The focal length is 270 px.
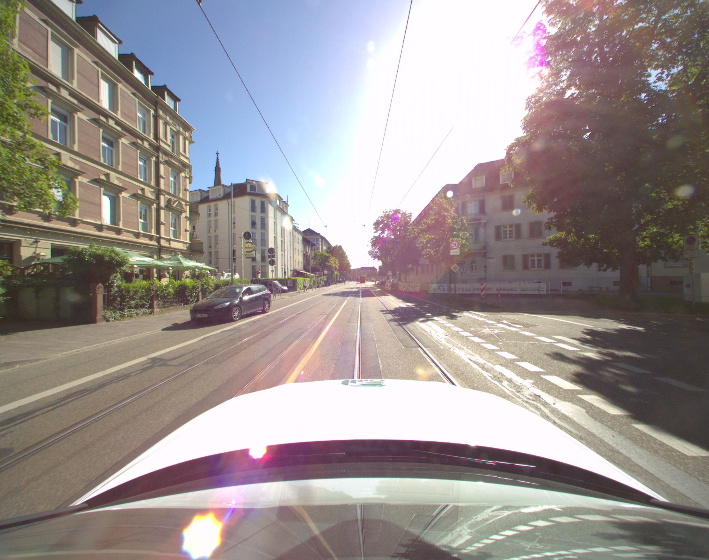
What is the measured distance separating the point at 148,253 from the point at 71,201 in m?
14.1

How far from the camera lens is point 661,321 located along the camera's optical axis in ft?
28.4

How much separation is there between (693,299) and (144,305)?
914 inches

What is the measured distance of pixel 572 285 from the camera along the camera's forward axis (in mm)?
26472

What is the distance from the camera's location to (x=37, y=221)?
12.9 m

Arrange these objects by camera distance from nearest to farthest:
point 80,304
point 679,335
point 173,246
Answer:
point 679,335 < point 80,304 < point 173,246

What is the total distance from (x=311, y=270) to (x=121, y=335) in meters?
63.2

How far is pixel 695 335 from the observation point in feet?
22.1

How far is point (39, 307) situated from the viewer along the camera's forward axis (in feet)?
32.0

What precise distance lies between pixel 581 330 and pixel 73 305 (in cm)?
1672

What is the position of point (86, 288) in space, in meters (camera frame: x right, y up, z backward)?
(-10.14, -0.35, -9.84)

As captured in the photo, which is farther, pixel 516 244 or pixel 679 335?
pixel 516 244

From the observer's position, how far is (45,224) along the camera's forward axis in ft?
43.2

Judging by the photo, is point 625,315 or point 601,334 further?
point 625,315

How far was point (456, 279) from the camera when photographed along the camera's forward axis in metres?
32.4

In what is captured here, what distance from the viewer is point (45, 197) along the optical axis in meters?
6.54

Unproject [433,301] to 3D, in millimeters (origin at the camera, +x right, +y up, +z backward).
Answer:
(4975, -1546, -17900)

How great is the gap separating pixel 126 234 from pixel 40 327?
1121cm

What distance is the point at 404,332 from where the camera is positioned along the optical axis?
24.9ft

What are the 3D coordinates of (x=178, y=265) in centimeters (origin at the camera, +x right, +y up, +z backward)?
(-1185, 84, -1739)

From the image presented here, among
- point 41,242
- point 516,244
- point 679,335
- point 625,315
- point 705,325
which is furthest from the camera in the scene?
point 516,244

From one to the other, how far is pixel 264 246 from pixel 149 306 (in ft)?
109

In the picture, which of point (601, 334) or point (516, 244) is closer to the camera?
point (601, 334)
